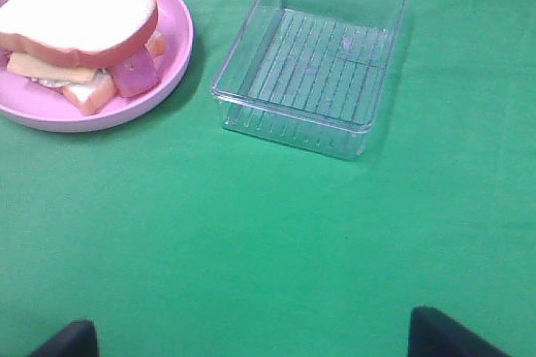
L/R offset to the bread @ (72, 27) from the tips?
14 cm left
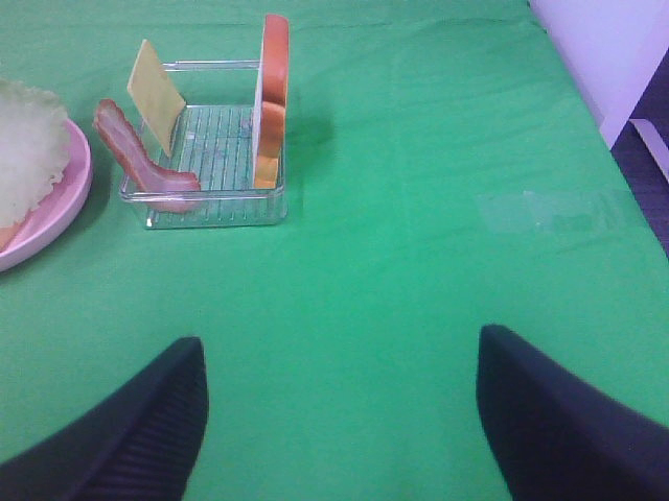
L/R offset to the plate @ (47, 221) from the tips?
24 cm left
